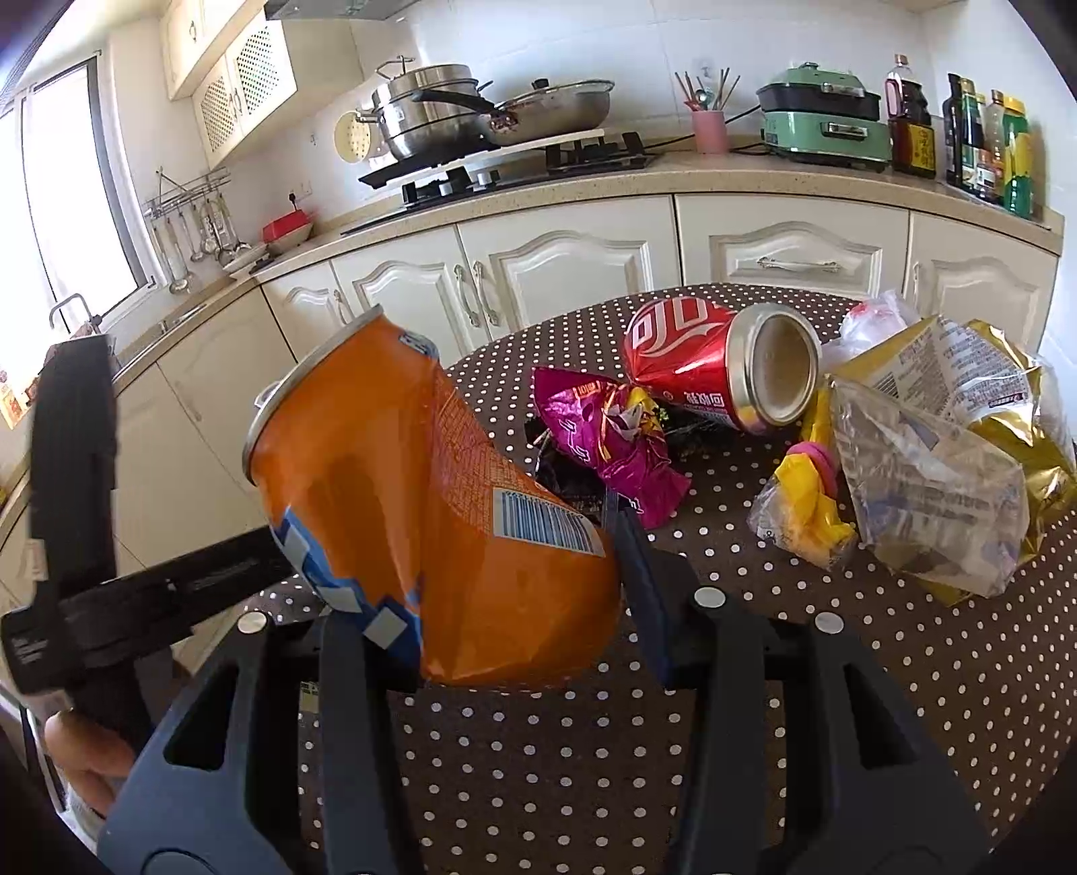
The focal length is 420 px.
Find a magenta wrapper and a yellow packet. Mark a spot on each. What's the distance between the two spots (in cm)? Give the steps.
Magenta wrapper: pixel (606, 431), depth ≈ 18.0 cm
Yellow packet: pixel (808, 499), depth ≈ 13.4 cm
Difference across the image ≈ 7.9 cm
Depth difference = 18.0 - 13.4 = 4.6 cm
Straight-line distance = sqrt(difference across the image^2 + depth difference^2) = sqrt(7.9^2 + 4.6^2) = 9.1 cm
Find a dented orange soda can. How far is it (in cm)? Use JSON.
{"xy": [431, 499], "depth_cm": 7.8}
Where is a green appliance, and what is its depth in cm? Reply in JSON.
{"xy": [822, 115], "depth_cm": 45.0}
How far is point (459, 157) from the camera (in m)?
0.921
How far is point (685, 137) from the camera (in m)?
0.867
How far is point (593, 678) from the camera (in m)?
0.130
